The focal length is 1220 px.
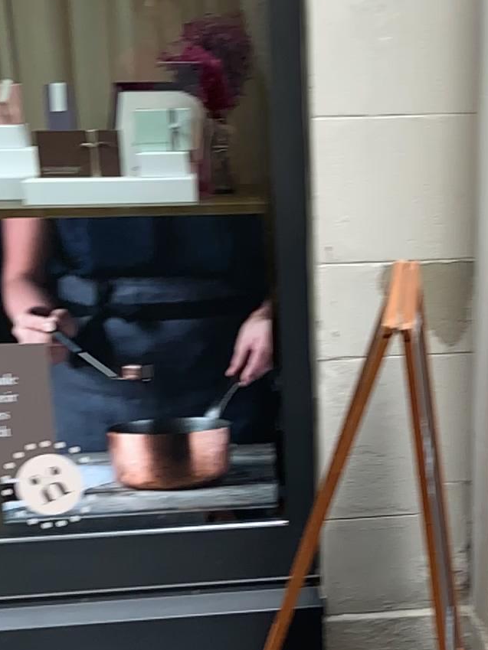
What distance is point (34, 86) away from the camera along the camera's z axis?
123 inches

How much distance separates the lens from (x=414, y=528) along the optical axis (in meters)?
2.65

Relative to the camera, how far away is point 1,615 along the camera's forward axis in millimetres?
2719

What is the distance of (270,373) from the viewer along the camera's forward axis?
2.67 m

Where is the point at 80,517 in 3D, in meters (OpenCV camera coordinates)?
(-0.36, 0.43, 2.73)

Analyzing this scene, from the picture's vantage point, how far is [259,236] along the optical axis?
8.62 ft

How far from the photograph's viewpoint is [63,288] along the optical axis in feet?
8.62

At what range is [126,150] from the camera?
3.02 metres

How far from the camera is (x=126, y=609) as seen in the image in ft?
8.96

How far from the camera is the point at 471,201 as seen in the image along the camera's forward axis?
2568 mm
